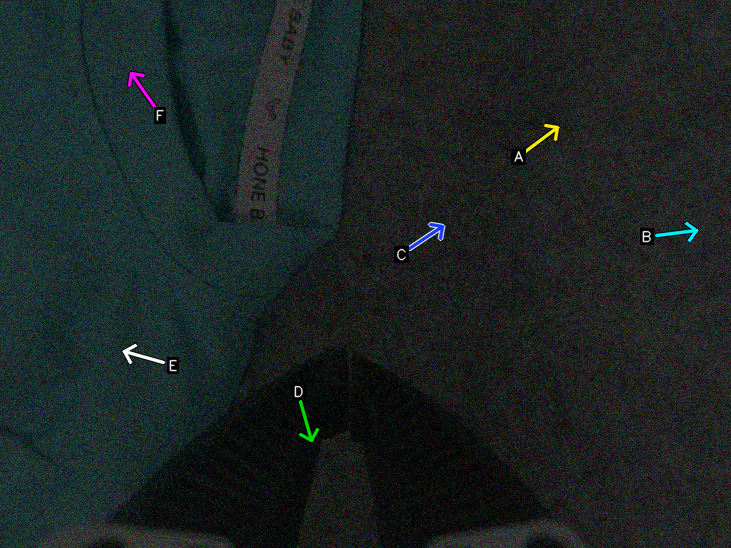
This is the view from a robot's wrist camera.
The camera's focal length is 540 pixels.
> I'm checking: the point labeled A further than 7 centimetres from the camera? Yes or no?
yes
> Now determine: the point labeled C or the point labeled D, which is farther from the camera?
the point labeled C
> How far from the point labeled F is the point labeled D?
9.9 centimetres
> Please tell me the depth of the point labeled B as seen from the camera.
14.1 centimetres
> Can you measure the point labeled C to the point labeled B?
6.7 centimetres
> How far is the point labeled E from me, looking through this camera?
12.5 centimetres
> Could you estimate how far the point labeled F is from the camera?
13.7 centimetres
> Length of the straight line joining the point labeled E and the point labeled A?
12.1 centimetres
